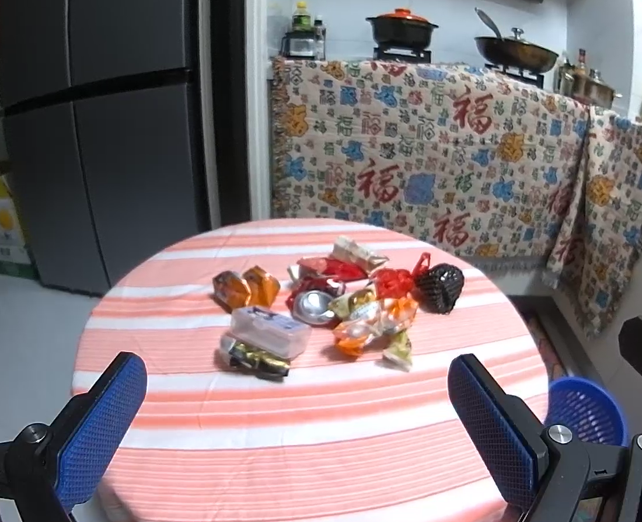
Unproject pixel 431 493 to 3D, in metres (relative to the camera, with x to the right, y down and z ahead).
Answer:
(0.112, 0.225, 0.292)

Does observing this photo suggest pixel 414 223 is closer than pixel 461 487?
No

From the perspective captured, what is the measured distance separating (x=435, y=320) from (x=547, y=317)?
99.6 cm

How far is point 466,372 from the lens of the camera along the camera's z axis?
0.104m

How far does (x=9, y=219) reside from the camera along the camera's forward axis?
3.774ft

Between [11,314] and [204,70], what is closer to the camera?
[204,70]

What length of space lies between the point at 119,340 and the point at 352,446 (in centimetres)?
33.9

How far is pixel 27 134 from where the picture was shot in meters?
0.861

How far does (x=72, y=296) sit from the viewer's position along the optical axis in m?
1.226

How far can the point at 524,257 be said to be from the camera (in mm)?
1111

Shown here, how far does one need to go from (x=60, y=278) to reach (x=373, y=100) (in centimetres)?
127.6

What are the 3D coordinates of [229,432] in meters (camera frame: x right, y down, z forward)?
(-0.094, 0.181, 0.344)

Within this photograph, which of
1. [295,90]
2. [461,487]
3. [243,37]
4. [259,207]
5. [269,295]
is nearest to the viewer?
[461,487]

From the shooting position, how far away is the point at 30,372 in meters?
0.878

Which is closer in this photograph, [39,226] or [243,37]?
[243,37]

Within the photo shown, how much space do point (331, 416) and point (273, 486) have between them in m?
0.106

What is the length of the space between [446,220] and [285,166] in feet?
1.631

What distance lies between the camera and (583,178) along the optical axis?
0.891m

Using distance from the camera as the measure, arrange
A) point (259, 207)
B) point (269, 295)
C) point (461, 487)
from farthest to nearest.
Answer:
point (259, 207) > point (269, 295) > point (461, 487)

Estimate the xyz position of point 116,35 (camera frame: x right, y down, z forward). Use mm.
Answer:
(-547, -619, 736)

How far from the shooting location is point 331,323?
1.657 feet

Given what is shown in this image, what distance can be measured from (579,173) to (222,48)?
1.091 metres

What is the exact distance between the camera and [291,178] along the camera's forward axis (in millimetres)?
1009
